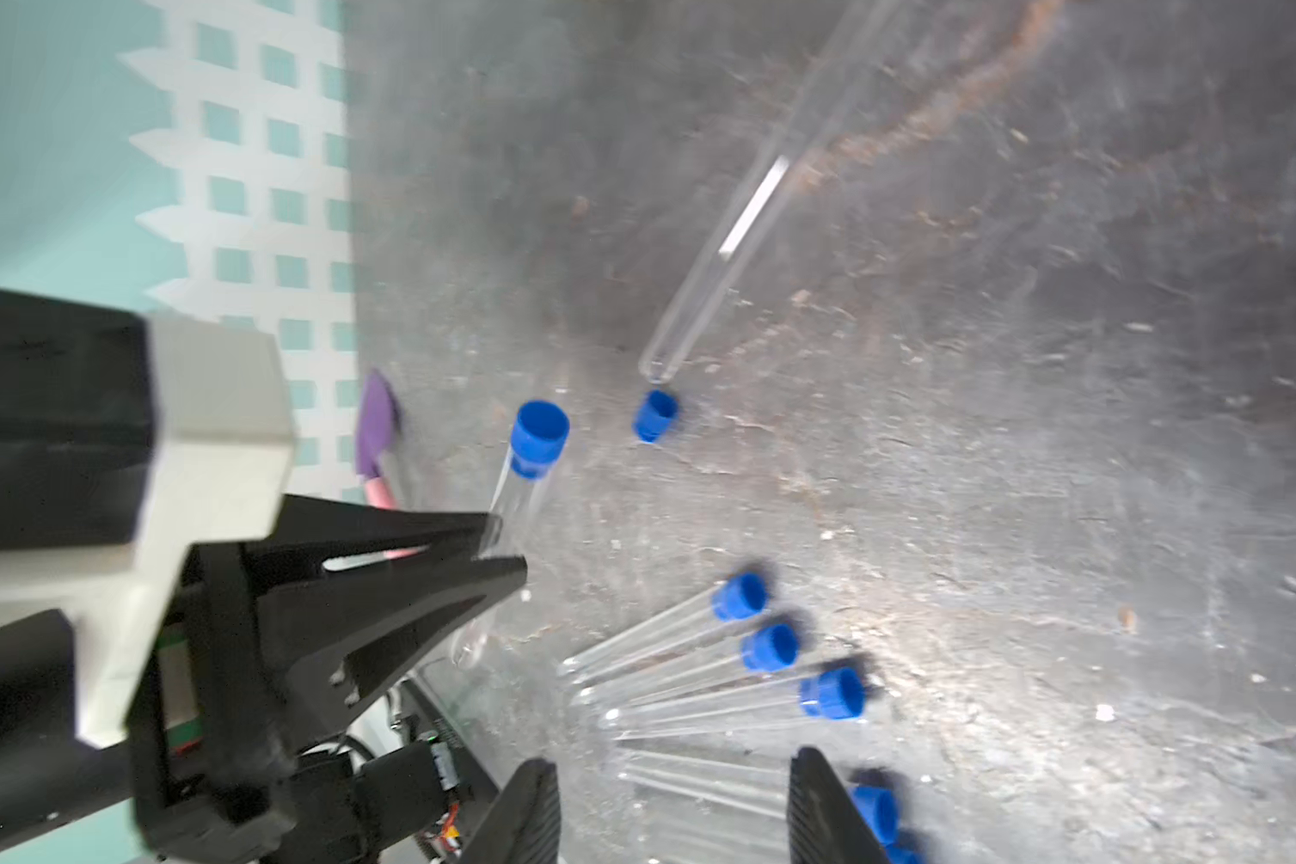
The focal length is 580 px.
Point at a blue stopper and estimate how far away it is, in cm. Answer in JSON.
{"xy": [831, 694], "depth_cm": 19.7}
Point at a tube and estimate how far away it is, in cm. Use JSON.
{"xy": [733, 253], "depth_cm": 22.3}
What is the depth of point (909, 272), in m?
0.18
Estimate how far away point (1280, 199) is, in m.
0.12
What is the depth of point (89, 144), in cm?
48.8
